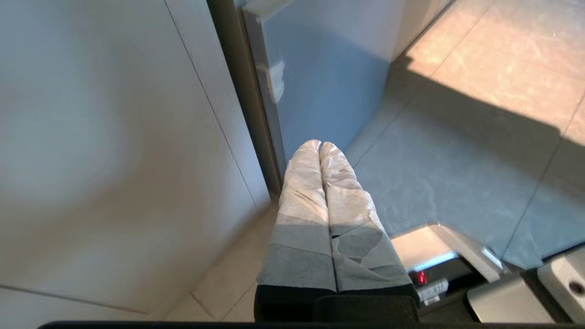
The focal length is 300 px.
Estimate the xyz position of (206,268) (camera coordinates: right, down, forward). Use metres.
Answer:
(-0.284, 0.352, 1.044)

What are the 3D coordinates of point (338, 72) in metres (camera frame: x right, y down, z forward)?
(0.134, -0.252, 0.811)

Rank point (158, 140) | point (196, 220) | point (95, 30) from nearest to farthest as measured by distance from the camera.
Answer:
point (95, 30), point (158, 140), point (196, 220)

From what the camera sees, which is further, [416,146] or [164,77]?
[416,146]

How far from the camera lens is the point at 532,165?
119.4 cm

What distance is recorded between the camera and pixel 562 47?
1.494m

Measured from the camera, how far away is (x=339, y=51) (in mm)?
749

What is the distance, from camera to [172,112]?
562 mm

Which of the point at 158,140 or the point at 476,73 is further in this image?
the point at 476,73

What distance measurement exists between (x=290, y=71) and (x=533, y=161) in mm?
1142

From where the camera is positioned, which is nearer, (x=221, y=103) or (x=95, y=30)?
(x=95, y=30)

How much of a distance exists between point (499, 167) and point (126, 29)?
1.332 meters

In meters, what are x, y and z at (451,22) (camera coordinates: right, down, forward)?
(0.875, -0.772, 1.615)

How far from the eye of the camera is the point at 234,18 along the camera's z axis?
1.764 ft

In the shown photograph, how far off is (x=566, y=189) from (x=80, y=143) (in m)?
1.536

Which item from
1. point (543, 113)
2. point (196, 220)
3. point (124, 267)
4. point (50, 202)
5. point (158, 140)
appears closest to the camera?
point (50, 202)

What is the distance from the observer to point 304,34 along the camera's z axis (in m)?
0.600

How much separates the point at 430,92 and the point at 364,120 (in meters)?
0.399

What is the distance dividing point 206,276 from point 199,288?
0.043 m

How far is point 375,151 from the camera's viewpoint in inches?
49.52

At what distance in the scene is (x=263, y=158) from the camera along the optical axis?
3.124 ft

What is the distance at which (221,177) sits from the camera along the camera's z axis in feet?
2.651

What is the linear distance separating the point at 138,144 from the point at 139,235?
0.245 metres
